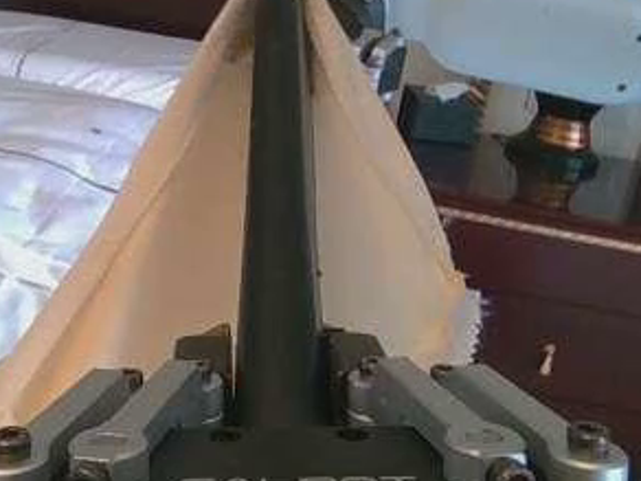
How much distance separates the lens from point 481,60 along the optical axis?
2.161ft

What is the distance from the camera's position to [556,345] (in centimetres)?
153.0

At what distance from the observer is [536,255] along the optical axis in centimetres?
146.7

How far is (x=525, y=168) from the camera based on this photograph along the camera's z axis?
1.653 m

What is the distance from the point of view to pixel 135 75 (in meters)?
1.452

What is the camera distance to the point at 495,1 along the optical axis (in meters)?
0.634

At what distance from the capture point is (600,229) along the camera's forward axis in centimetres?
145.8

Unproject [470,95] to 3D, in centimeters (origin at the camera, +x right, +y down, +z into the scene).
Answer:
(28.6, -28.3, 169.1)

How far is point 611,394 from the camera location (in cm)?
156.2

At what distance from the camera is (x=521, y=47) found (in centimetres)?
65.5
